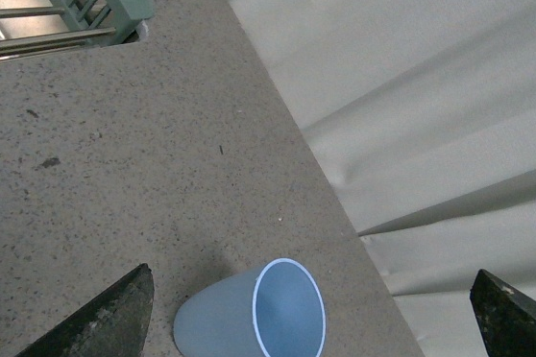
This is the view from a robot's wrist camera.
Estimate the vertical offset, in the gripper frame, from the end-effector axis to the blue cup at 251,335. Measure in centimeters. down: 11.6 centimetres
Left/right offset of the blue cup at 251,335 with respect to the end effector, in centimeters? left: 2.4 centimetres
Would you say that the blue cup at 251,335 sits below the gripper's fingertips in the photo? yes
